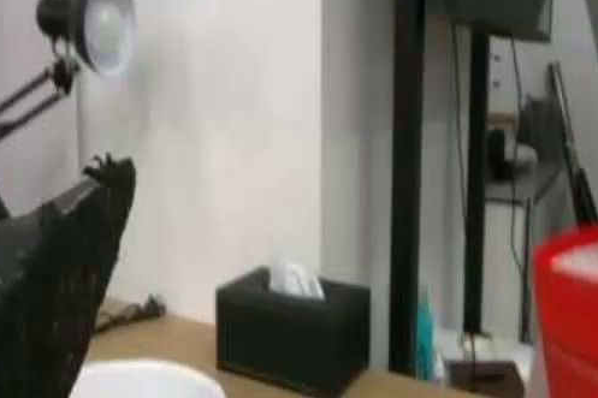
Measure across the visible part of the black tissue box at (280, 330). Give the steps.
True span ≈ 22.7 cm
Edges: (216, 318), (368, 348)
Span in the image = √((368 - 216)² + (348 - 318)²) = 155 px
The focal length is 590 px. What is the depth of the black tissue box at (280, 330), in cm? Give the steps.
Distance = focal length · true span / span in the image = 590 · 22.7 / 155 = 86.4 cm
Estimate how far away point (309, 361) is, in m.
0.802
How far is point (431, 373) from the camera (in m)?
1.174
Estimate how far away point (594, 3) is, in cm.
183.2
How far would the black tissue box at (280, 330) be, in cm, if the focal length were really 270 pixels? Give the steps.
Distance = focal length · true span / span in the image = 270 · 22.7 / 155 = 39.5 cm
